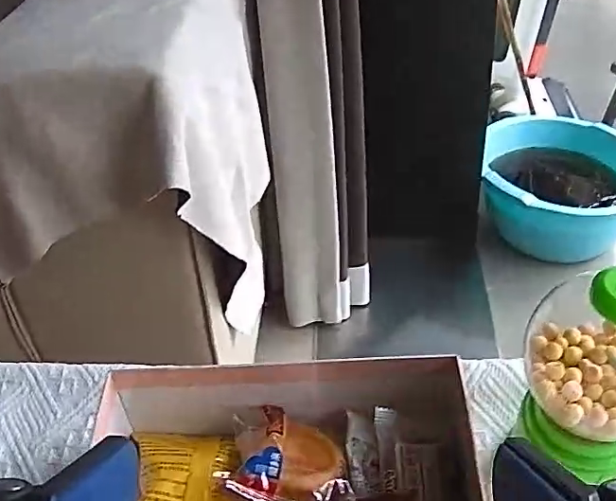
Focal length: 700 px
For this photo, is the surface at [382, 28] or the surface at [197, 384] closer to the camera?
The surface at [197, 384]
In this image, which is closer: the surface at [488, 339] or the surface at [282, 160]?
The surface at [282, 160]
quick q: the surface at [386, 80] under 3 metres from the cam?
Yes
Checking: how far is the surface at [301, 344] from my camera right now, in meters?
1.212 metres
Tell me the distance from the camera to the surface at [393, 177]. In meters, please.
1.271 metres
